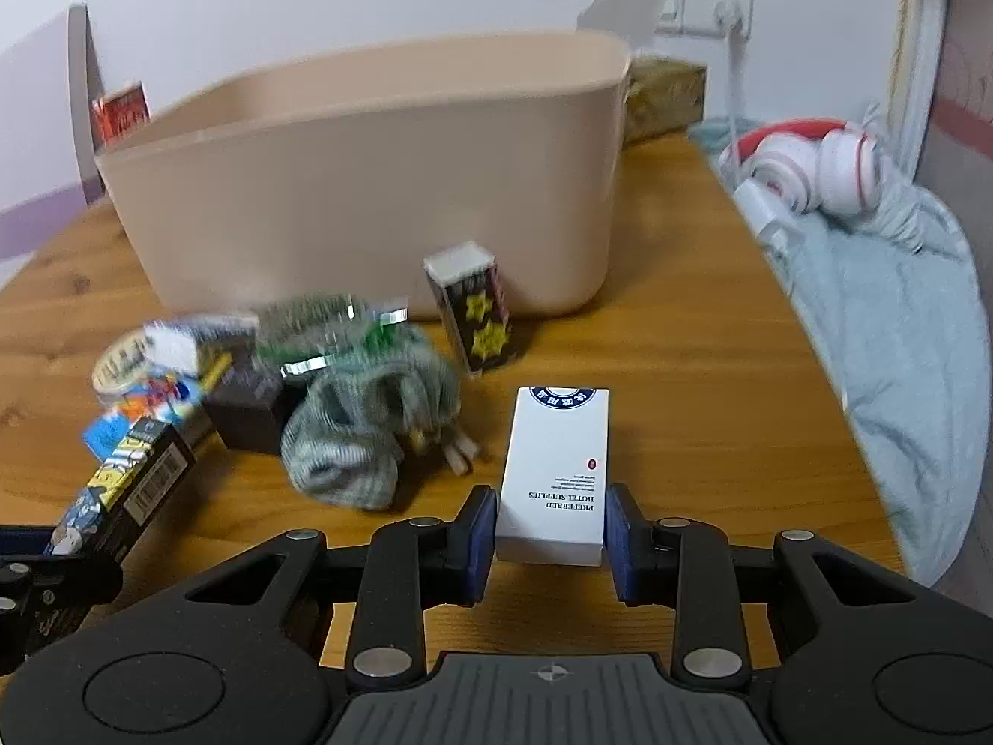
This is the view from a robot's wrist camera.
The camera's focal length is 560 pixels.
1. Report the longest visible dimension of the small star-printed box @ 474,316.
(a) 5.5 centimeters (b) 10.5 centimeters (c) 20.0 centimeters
(a)
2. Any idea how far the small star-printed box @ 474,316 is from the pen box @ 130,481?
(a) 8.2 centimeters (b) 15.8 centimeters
(b)
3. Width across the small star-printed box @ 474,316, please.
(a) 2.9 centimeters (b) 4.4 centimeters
(a)
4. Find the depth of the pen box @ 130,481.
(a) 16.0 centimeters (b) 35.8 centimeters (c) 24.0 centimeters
(a)
